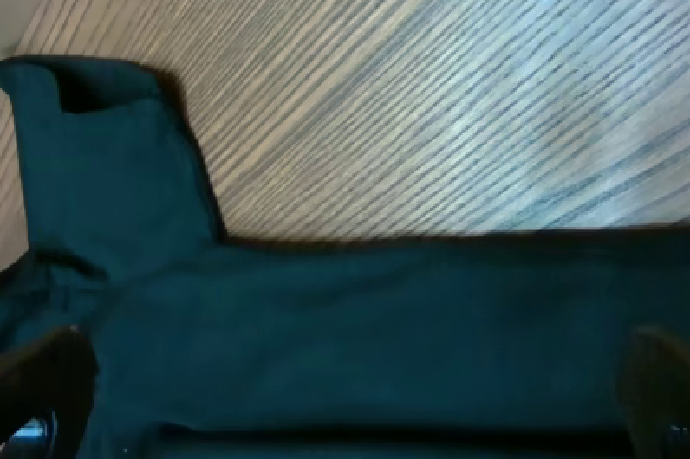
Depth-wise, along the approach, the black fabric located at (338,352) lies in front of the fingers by 12.8 cm.
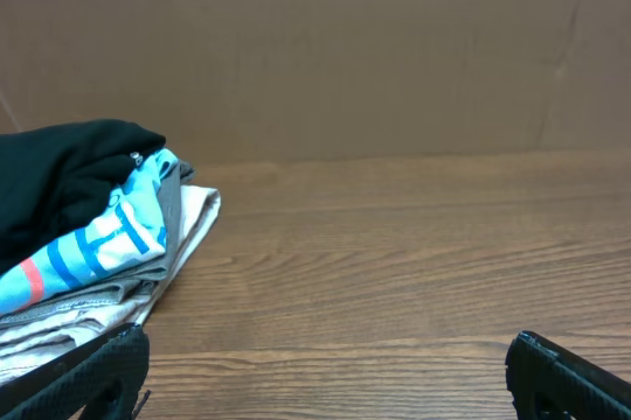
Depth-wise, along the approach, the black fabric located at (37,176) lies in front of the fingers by 22.5 cm.
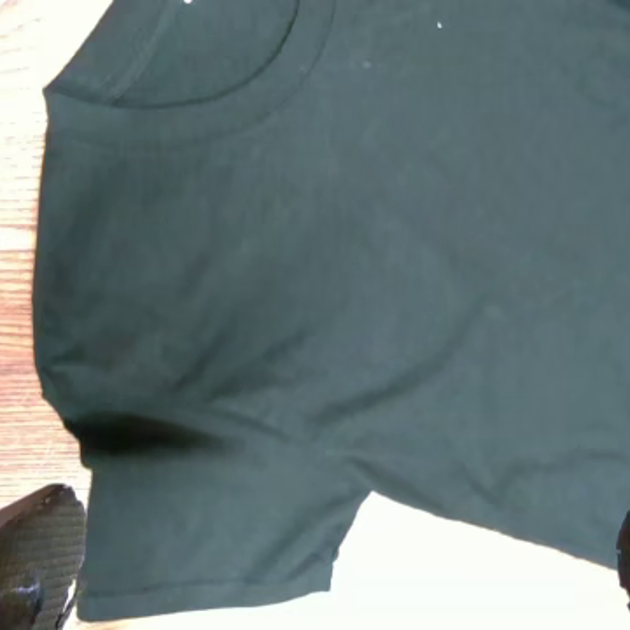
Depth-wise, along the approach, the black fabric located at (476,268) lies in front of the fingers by 26.3 cm.
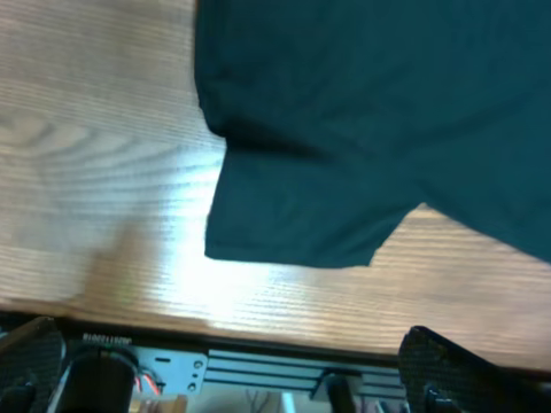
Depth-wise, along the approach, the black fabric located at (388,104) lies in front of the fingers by 19.7 cm.
